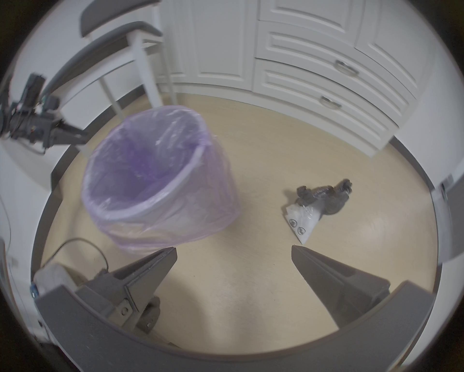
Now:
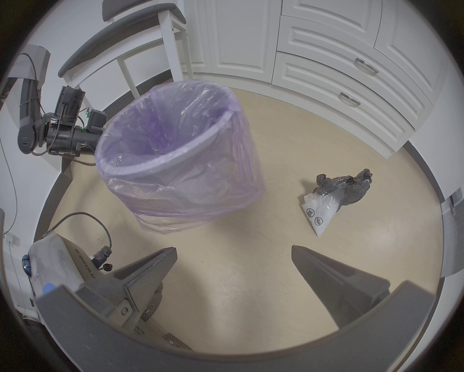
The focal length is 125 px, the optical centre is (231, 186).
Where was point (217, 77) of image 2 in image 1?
[198, 87]
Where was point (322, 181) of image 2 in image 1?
[302, 193]
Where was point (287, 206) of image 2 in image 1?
[270, 218]
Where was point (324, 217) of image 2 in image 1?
[306, 227]
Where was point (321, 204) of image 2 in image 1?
[302, 214]
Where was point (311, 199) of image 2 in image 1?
[293, 210]
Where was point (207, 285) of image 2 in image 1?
[201, 297]
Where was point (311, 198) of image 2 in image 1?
[293, 209]
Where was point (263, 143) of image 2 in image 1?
[245, 154]
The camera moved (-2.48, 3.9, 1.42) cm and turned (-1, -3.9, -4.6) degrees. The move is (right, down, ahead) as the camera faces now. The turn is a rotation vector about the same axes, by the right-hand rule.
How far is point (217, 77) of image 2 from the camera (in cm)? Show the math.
Match in image 1: (198, 87)
Lens distortion: too large to triangulate
Depth by eye ≈ 66.9 cm
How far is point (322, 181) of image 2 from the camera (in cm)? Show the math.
Match in image 1: (302, 193)
Lens distortion: too large to triangulate
Depth by eye ≈ 26.9 cm
